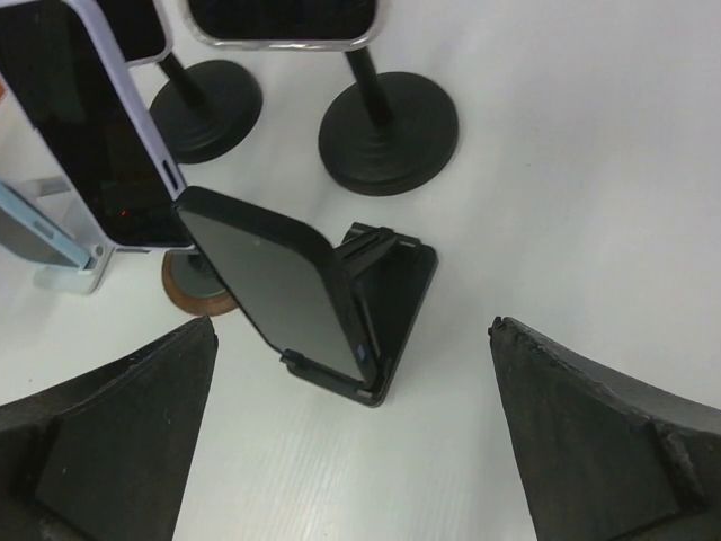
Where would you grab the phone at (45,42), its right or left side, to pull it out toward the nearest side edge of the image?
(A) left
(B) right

A

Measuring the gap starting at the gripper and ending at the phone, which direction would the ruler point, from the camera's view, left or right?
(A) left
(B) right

A

